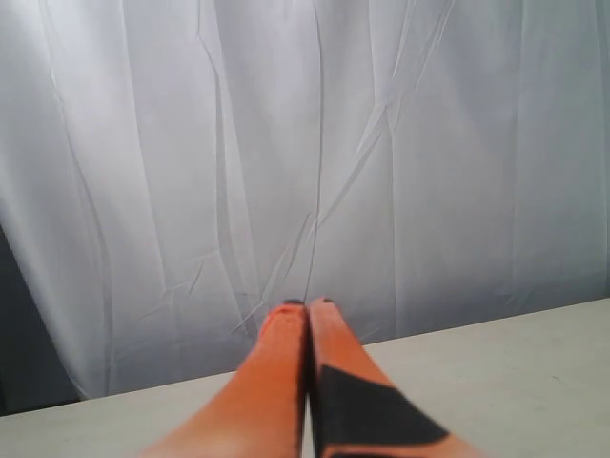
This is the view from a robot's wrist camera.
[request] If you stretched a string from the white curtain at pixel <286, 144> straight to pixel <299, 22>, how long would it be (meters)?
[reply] 0.189 m
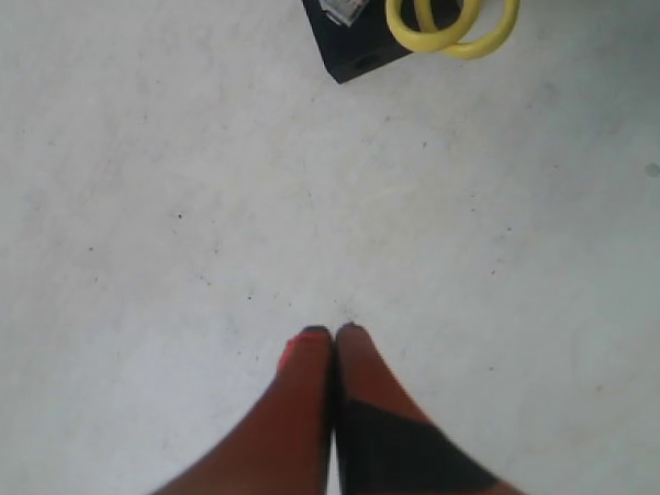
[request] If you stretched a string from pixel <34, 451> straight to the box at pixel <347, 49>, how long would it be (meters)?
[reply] 0.234 m
